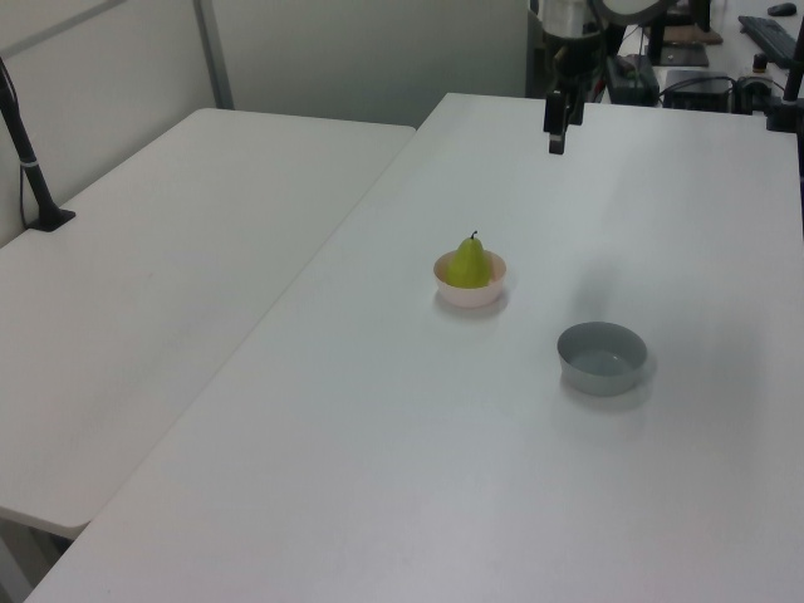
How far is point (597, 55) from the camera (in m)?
1.048
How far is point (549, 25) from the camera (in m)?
1.020
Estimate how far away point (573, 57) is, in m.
1.033
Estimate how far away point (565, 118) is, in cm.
108.3
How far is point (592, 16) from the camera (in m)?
0.993
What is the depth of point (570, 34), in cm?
100.8
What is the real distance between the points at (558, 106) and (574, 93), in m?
0.047
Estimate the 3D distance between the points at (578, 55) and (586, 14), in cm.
5.9
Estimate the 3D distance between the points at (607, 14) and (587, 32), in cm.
11.2
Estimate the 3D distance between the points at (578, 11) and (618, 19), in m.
0.107
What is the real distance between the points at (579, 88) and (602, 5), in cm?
19.6
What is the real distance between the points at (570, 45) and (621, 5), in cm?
15.6
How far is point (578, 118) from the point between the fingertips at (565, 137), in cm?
4.5
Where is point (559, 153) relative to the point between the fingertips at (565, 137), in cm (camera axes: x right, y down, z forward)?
-1.7, 3.1, -3.5
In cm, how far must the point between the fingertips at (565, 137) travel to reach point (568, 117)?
7.3
